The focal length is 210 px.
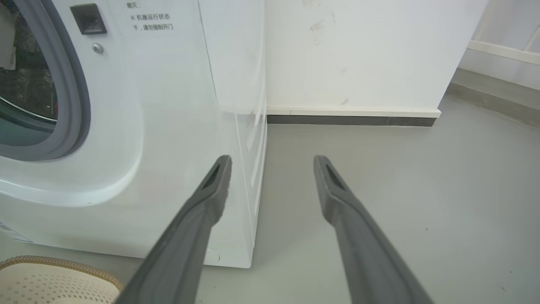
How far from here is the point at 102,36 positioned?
0.568 ft

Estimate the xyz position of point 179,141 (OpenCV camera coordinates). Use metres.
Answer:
(-0.092, -0.008, 0.217)

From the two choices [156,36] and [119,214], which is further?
[119,214]

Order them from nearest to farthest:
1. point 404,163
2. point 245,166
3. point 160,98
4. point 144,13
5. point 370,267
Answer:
point 370,267 → point 144,13 → point 160,98 → point 245,166 → point 404,163

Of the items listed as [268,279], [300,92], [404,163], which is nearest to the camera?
[268,279]

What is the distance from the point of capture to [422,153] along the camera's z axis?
2.385 feet

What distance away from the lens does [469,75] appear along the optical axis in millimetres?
1104

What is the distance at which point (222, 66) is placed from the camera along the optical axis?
0.195 meters

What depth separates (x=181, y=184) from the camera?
0.866ft

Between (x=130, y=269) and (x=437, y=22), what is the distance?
3.483ft

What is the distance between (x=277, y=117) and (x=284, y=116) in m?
0.031

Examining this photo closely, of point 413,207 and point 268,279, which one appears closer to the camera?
point 268,279

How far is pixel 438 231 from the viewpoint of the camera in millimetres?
509

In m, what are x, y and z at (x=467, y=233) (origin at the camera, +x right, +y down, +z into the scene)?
(0.499, 0.211, 0.500)

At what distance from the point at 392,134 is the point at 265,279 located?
27.61 inches

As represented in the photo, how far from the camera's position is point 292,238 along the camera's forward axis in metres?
0.519

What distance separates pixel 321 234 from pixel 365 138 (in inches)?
17.55

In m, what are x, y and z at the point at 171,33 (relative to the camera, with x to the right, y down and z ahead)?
(-0.070, -0.084, 0.151)

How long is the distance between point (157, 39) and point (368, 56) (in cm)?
72.1

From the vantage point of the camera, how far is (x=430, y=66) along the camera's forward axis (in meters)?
0.689

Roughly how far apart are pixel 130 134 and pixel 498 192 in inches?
36.51

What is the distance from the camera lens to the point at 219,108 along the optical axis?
0.194 meters

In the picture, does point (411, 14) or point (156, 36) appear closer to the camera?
point (156, 36)
